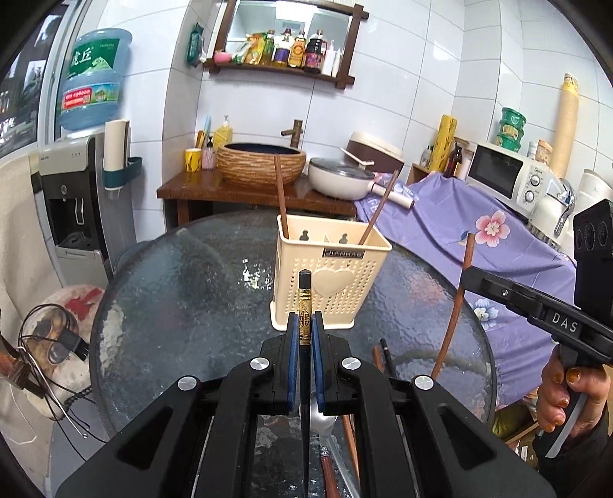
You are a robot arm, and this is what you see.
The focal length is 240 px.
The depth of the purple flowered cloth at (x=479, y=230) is 29.7in.
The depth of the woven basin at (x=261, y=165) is 31.3in.
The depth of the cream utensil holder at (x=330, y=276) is 11.6in.
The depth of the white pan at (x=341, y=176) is 33.0in.
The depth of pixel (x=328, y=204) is 34.6in.
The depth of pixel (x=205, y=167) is 40.3in.
